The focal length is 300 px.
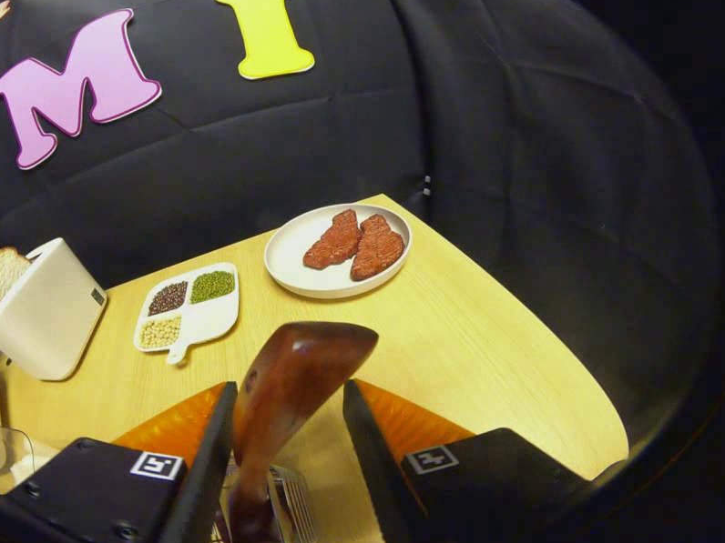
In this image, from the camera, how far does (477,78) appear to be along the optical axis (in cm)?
47.9

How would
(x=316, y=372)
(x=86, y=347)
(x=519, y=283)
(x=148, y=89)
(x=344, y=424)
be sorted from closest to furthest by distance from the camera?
(x=316, y=372), (x=344, y=424), (x=86, y=347), (x=148, y=89), (x=519, y=283)

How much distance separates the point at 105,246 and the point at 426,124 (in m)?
0.82

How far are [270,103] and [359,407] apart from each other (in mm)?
568

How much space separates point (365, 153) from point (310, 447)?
0.62 metres

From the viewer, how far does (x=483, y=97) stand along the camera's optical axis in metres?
0.51

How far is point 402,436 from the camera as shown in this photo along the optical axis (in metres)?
0.09

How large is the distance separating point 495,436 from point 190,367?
0.973ft

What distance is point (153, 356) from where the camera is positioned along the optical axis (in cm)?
27.1

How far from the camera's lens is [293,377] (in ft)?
0.27

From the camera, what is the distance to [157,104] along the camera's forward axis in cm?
34.0

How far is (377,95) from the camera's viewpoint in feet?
1.79

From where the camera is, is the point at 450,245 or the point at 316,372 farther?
the point at 450,245

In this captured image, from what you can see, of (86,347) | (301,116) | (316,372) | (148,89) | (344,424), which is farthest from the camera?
(301,116)

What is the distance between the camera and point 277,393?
0.08 metres

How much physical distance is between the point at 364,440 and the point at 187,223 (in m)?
0.56

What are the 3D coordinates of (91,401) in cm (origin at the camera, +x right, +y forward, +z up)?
(-31.0, 20.5, -19.6)

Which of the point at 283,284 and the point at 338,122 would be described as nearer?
the point at 283,284

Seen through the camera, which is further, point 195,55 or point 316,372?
point 195,55

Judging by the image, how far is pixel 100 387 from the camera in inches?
8.87

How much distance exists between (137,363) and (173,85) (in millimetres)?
527

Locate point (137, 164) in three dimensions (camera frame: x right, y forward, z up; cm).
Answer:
(-40.0, 38.3, 22.8)

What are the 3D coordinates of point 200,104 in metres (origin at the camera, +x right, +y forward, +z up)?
(-0.269, 0.385, 0.348)
